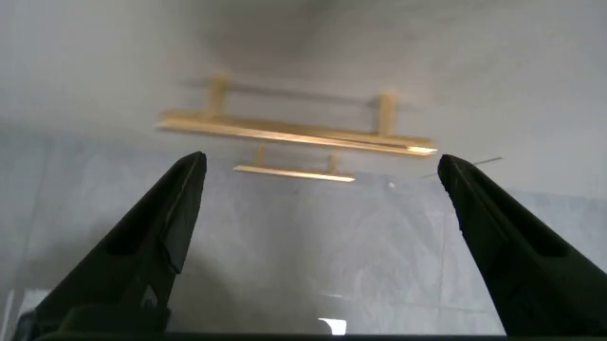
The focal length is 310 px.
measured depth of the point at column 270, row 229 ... 19.7 inches
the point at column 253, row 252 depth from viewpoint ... 19.7 inches
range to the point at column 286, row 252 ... 19.6 inches
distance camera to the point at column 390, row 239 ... 19.5 inches
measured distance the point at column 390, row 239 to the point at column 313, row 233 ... 4.8 inches
